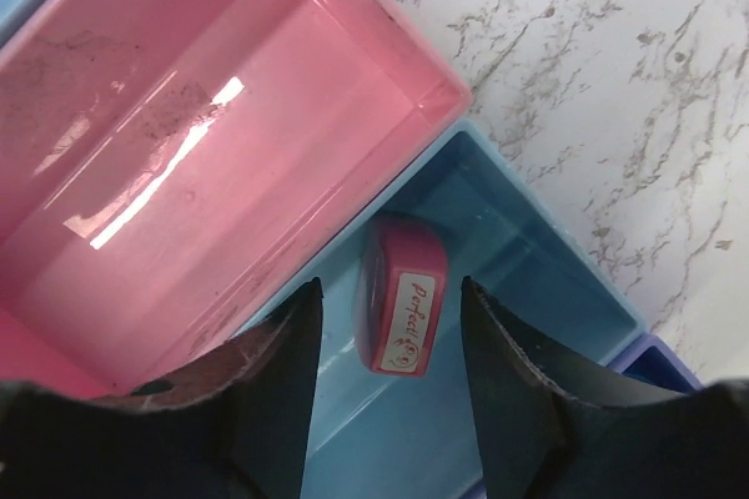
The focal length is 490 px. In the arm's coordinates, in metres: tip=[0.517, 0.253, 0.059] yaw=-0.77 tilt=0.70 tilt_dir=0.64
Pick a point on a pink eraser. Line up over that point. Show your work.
Pink eraser: pixel (403, 272)
Where the gripper would land: (391, 294)
Gap right in the picture ≈ 0.002 m
Gap up in the picture ≈ 0.011 m
Picture right, in the arm's axes = (cos(yaw), sin(yaw)) = (cos(-0.77), sin(-0.77)) = (0.718, -0.696)
Picture up, in the arm's axes = (-sin(yaw), cos(yaw)) = (0.696, 0.718)
Move = gap right × picture right + gap up × picture up = 0.002 × (0.718, -0.696) + 0.011 × (0.696, 0.718) = (0.009, 0.007) m
Target = tip + move = (0.517, 0.253) + (0.009, 0.007) = (0.526, 0.260) m
Length of the move = √(0.009² + 0.007²) = 0.011 m
Lined up to begin with (within 0.02 m)? 0.011 < 0.02, so yes
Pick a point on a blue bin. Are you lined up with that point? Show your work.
Blue bin: pixel (392, 444)
Where the gripper would land: (391, 294)
Gap right in the picture ≈ 0.001 m
Gap up in the picture ≈ -0.055 m
Picture right, in the arm's axes = (cos(yaw), sin(yaw)) = (cos(-0.77), sin(-0.77)) = (0.718, -0.696)
Picture up, in the arm's axes = (-sin(yaw), cos(yaw)) = (0.696, 0.718)
Move = gap right × picture right + gap up × picture up = 0.001 × (0.718, -0.696) + (-0.055) × (0.696, 0.718) = (-0.038, -0.040) m
Target = tip + move = (0.517, 0.253) + (-0.038, -0.040) = (0.479, 0.213) m
Length of the move = √((-0.038)² + (-0.040)²) = 0.055 m
Lined up (within 0.02 m)? 0.055 ≥ 0.02, so no
